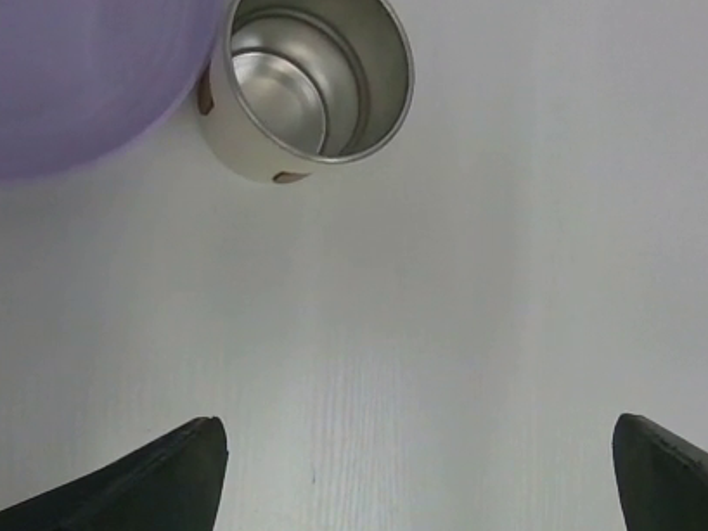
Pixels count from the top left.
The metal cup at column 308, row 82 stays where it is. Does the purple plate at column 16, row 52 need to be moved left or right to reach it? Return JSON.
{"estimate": "right"}
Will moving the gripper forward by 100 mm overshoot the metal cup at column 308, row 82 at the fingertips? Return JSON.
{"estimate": false}
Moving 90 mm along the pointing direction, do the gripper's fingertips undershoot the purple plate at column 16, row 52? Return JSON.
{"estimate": true}
